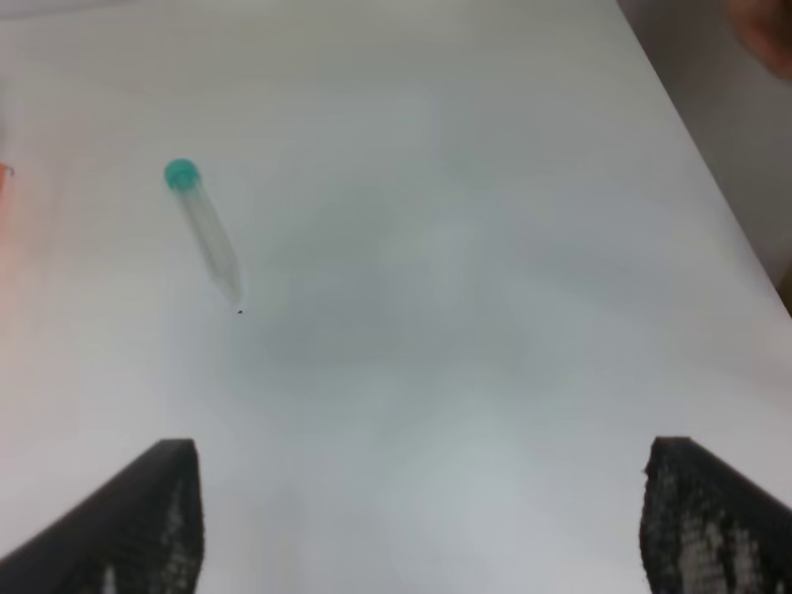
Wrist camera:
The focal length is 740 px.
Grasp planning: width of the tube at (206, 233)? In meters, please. approximately 0.020 m
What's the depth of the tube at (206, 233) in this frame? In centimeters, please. approximately 48.3 cm
